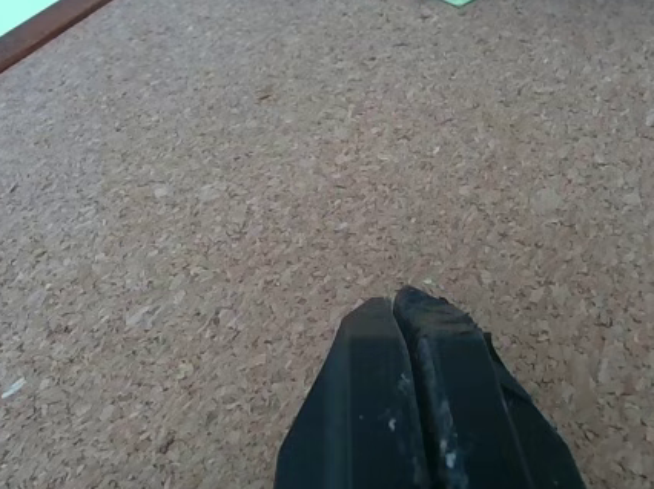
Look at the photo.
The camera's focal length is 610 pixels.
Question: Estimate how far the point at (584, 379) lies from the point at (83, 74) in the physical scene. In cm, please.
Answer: About 16.9 centimeters.

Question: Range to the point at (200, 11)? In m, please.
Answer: About 0.205 meters.

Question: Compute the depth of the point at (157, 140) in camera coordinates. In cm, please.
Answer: About 15.9 centimeters.

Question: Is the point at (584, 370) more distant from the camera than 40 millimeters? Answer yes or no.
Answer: Yes.

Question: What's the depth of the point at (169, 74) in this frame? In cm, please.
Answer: About 18.1 centimeters.

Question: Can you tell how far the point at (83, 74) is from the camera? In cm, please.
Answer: About 19.1 centimeters.

